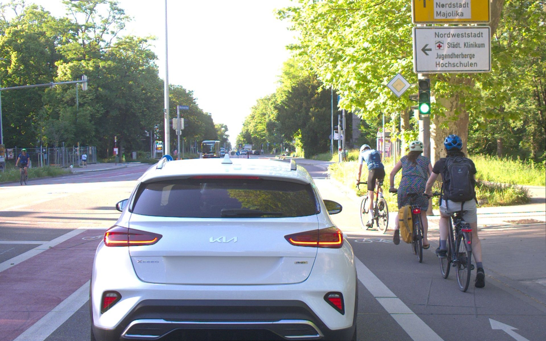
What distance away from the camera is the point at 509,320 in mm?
9101

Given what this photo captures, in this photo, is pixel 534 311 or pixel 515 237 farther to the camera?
pixel 515 237

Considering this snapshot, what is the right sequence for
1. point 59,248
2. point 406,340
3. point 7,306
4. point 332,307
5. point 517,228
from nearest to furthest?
point 332,307 < point 406,340 < point 7,306 < point 59,248 < point 517,228

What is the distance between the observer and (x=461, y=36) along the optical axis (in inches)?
872

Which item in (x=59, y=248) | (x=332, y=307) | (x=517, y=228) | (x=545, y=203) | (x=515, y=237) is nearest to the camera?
(x=332, y=307)

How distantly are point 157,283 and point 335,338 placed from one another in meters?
1.18

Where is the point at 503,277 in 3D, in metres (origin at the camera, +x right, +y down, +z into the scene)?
(2.93, 1.38, 12.26)

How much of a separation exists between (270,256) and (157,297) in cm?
75

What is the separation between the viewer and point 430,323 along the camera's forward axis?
29.7 ft

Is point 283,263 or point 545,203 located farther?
point 545,203

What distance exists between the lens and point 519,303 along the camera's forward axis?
1026 centimetres

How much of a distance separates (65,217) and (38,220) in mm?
1038

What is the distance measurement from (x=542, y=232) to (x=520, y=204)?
7698 millimetres

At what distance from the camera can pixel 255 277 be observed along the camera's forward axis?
20.0 feet

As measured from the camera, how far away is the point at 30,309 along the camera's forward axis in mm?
9629

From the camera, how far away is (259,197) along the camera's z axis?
6.28m

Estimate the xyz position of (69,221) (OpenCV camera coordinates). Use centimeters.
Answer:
(-430, 115, 2075)

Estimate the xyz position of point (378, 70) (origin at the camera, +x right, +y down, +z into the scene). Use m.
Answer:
(2.57, -2.31, 23.30)

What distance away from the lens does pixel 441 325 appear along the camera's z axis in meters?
8.92

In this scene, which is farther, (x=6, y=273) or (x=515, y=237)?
(x=515, y=237)

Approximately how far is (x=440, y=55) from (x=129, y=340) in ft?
56.1

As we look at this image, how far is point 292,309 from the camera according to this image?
6147mm

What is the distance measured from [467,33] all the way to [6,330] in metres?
16.0
